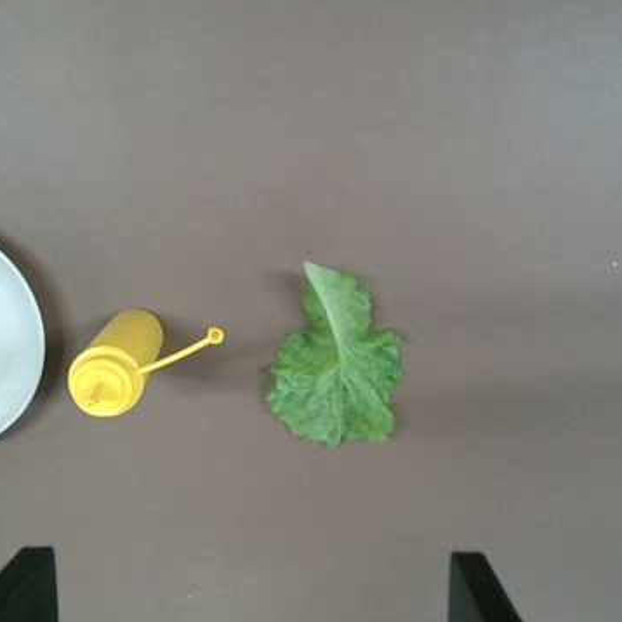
Question: Would pushing the yellow squeeze bottle at column 108, row 376 away from the lettuce leaf at column 336, row 370 send it rightward in this image?
Answer: no

Question: If someone pokes the left side of the lettuce leaf at column 336, row 370 from the camera's perspective, does it slide closer or farther with respect to the yellow squeeze bottle at column 108, row 376?
Answer: farther

